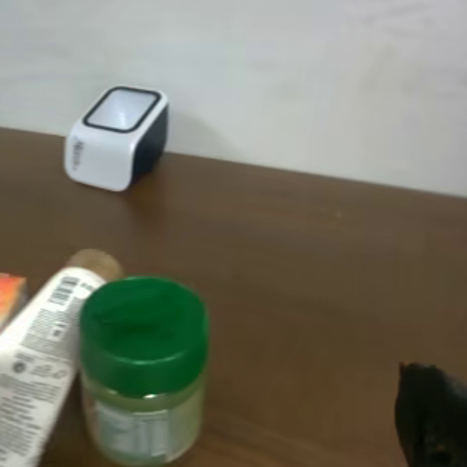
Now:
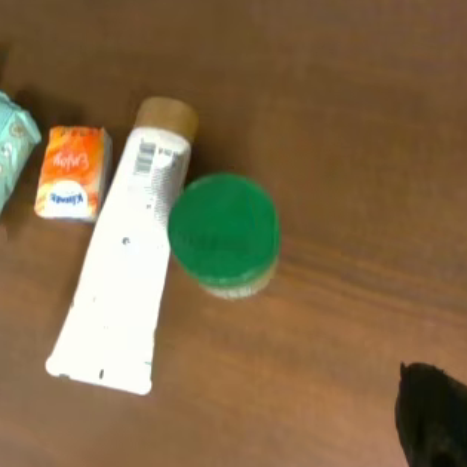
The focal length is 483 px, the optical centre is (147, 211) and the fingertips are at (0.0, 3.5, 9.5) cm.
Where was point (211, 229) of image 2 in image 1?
[133, 316]
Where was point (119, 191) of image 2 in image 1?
[27, 317]
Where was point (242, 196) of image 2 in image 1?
[171, 290]
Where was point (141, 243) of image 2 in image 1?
[38, 371]
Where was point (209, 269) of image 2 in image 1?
[125, 352]
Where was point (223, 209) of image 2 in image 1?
[149, 296]
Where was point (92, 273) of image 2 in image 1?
out of view
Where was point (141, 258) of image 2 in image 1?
[33, 386]
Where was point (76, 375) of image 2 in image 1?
out of view
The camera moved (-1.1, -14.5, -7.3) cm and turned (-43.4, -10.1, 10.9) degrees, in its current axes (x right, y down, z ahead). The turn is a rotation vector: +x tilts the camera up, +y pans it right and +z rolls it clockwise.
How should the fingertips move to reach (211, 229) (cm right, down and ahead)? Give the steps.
In image 1: (133, 316)
Lens distortion: small
Corrected for the turn = (133, 316) rotated by (43.4, 10.1, -10.9) degrees = (210, -89)
Parallax in y = -89 - 229 = -318 px
Pixels from centre = -89 - 211 = -300 px
Depth = (focal length * move down - pixels from centre * move ahead) / parallax = (483 * (-14.5) - (-300) * (-7.3)) / (-318) = (-7003.5 - 2190) / (-318) = -9193.5 / (-318) = 28.9 cm
Right of the camera = (x - centre x) * depth / focal length = (211 - 147) * 28.9 / 483 = 3.8 cm
Down from the camera = (y - centre y) * depth / focal length = (229 - 211) * 28.9 / 483 = 1.1 cm
From the fingertips = (right, down, depth) - fingertips = (3.8, 1.1, 28.9) - (0.0, 3.5, 9.5) = (3.8, -2.4, 19.4) cm
Between the fingers? no
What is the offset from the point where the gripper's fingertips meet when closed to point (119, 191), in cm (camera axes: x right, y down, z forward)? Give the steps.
In image 1: (27, 317)
Lens distortion: small
Corrected for the turn = (27, 317) rotated by (43.4, 10.1, -10.9) degrees = (95, -59)
Parallax in y = -59 - 191 = -250 px
Pixels from centre = -59 - 211 = -270 px
Depth = (focal length * move down - pixels from centre * move ahead) / parallax = (483 * (-14.5) - (-270) * (-7.3)) / (-250) = (-7003.5 - 1971) / (-250) = -8974.5 / (-250) = 35.9 cm
Right of the camera = (x - centre x) * depth / focal length = (119 - 147) * 35.9 / 483 = -2.1 cm
Down from the camera = (y - centre y) * depth / focal length = (191 - 211) * 35.9 / 483 = -1.5 cm
From the fingertips = (right, down, depth) - fingertips = (-2.1, -1.5, 35.9) - (0.0, 3.5, 9.5) = (-2.1, -5.0, 26.4) cm
Between the fingers? no
